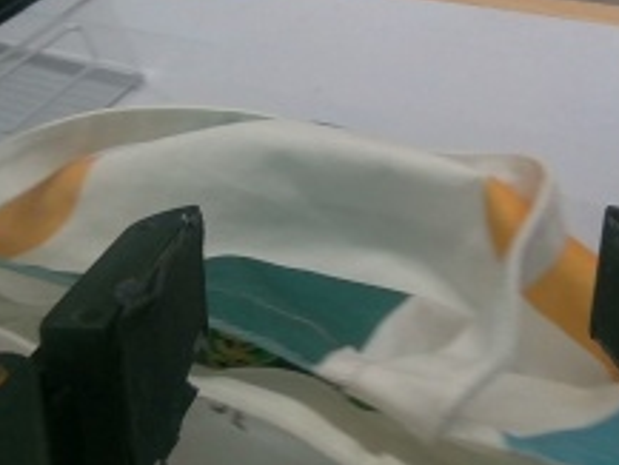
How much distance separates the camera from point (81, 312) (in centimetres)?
7.2

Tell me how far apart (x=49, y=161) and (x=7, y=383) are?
0.802 ft

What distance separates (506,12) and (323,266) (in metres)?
0.272

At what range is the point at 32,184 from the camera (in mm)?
293

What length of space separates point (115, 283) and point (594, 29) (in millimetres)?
413

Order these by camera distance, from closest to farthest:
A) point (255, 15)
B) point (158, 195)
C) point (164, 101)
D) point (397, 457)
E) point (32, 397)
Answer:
point (32, 397), point (397, 457), point (158, 195), point (164, 101), point (255, 15)

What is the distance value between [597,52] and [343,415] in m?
0.309

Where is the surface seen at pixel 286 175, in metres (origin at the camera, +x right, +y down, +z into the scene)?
(-0.010, -0.026, 0.283)

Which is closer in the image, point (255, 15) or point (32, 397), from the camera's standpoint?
point (32, 397)

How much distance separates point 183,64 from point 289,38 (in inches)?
3.29

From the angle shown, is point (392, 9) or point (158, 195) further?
point (392, 9)

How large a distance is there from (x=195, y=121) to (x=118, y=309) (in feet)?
0.748

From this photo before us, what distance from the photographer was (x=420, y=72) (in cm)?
41.0

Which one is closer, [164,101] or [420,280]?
[420,280]

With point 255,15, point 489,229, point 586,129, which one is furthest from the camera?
point 255,15

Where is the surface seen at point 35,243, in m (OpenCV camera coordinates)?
(-0.126, 0.005, 0.293)

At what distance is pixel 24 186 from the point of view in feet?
0.959

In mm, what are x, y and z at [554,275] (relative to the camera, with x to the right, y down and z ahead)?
(89, 15, 219)

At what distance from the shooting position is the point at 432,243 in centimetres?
26.0

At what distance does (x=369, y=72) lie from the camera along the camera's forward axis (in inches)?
16.61

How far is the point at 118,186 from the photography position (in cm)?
29.1

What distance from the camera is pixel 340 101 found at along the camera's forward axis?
0.407 metres

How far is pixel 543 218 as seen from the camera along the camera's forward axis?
217 mm
